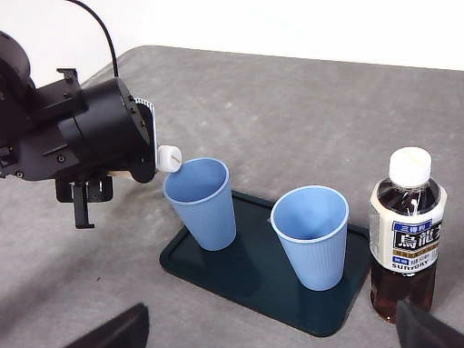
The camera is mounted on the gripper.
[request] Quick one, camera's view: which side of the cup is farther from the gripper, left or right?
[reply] left
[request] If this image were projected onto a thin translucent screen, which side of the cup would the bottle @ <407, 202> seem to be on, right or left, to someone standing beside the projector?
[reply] right
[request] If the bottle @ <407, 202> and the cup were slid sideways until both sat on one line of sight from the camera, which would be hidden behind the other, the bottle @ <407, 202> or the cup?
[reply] the cup
